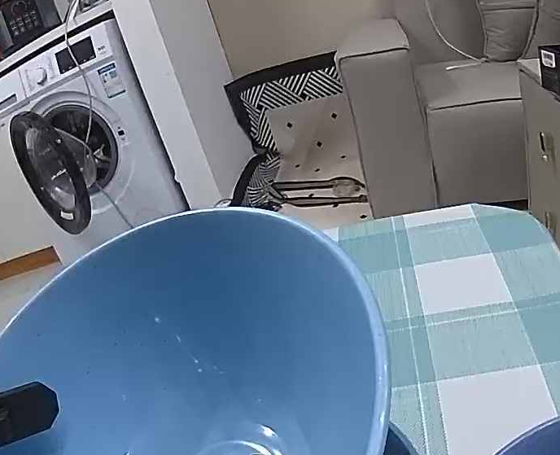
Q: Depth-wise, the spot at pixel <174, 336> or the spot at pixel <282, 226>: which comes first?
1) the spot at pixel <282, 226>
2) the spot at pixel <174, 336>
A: 1
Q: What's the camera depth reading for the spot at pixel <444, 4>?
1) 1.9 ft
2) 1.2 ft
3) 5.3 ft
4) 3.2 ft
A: 3
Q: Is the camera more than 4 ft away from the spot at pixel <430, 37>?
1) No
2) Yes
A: 2
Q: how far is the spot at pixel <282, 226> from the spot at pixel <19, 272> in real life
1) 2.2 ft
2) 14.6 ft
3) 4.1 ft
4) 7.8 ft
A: 4
